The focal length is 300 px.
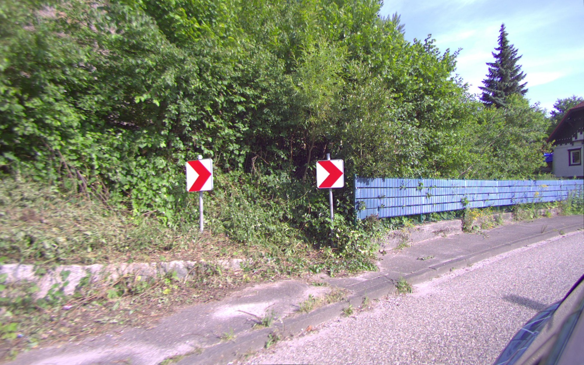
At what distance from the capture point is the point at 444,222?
730 centimetres

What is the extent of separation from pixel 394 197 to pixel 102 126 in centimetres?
564

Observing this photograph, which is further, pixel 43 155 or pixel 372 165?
pixel 372 165

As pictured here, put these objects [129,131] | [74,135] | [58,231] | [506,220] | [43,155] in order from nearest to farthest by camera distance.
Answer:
[58,231], [43,155], [74,135], [129,131], [506,220]

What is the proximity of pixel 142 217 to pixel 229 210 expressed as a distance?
4.59 ft

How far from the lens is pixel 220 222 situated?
17.4ft

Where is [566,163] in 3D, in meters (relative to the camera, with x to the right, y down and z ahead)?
(27.56, -1.50, 29.84)

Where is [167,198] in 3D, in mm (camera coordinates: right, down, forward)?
(-2031, 321, 5098)

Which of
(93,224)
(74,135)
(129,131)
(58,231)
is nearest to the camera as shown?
(58,231)

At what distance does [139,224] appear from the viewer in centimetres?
465

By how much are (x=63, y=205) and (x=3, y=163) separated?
823mm

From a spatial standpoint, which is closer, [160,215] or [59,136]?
[59,136]

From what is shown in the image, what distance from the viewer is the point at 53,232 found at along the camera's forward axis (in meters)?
3.34

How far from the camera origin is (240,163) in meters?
7.04

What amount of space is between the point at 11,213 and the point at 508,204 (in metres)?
12.7

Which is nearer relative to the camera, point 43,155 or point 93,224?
point 93,224

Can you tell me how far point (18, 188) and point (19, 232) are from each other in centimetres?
82

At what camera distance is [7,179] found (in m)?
3.76

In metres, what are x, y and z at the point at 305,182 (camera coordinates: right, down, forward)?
(0.39, 0.07, 6.86)

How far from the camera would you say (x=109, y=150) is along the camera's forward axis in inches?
184

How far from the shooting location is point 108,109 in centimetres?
489

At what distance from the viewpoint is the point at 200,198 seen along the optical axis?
5.70m

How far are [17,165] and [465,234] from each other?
28.2ft
